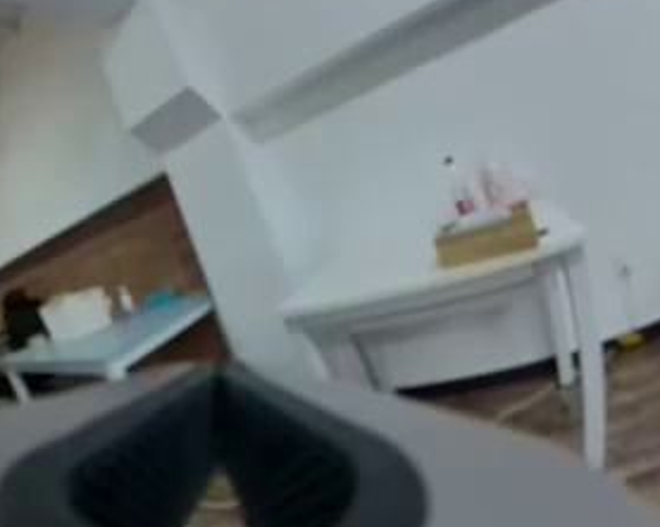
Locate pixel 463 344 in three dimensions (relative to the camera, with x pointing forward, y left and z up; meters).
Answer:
(1.539, -0.550, -0.335)

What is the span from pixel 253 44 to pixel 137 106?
0.563 m

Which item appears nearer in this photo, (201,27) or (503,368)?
(201,27)

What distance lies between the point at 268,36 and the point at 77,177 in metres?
1.454

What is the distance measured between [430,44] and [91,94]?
1746 mm

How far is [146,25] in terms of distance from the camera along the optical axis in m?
1.128

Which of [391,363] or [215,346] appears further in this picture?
[215,346]

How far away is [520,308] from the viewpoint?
143.1 cm

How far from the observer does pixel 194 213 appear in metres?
1.497

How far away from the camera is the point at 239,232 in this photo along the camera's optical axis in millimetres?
1455

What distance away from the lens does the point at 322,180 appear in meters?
1.485

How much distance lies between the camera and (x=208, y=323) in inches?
72.54

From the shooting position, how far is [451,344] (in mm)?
1552

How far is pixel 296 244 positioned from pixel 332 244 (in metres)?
0.151

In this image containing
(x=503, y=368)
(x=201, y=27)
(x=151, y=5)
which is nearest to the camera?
(x=151, y=5)

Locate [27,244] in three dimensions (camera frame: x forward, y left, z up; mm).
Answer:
(2092, 2249, 55)

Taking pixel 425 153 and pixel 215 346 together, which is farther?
pixel 215 346

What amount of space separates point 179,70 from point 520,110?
1277mm

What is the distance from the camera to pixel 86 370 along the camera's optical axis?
1.156 metres

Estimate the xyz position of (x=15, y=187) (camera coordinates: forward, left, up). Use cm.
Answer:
(198.0, 233.7, 50.0)

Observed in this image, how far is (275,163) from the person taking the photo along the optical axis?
4.965 ft

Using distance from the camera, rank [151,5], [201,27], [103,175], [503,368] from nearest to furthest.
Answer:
1. [151,5]
2. [201,27]
3. [503,368]
4. [103,175]

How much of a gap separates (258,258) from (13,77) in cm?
238.2
